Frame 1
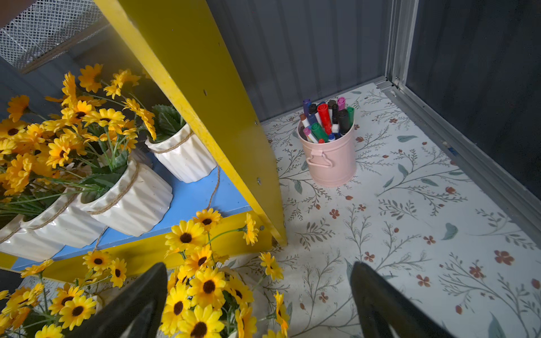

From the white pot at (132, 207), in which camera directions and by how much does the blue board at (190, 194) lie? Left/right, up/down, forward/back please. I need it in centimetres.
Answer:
right: 5.8, up: 0.9, forward: 4.9
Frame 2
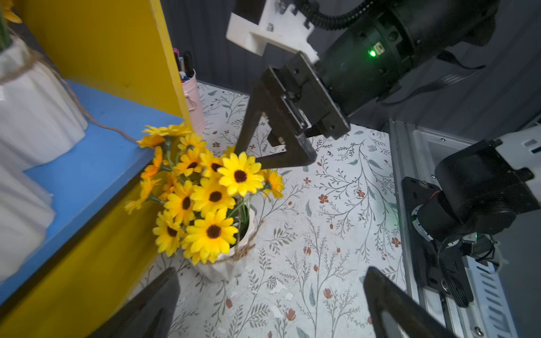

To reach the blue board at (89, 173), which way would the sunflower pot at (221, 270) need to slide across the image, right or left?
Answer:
left
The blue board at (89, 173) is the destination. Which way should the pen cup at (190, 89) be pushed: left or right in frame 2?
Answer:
left
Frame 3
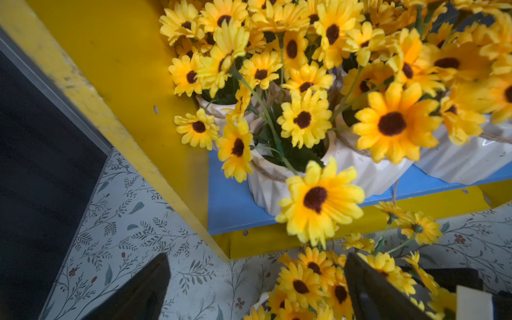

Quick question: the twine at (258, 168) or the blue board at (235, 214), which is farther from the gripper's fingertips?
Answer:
blue board
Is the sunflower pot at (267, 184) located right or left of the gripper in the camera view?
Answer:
right
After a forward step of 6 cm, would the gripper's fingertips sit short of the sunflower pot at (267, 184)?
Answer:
yes
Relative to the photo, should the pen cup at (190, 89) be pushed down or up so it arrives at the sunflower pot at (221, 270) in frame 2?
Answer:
down
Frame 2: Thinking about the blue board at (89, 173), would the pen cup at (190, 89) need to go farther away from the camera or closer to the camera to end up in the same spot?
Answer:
closer
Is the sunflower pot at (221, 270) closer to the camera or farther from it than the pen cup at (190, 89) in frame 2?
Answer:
closer
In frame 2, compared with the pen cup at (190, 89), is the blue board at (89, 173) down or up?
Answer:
down
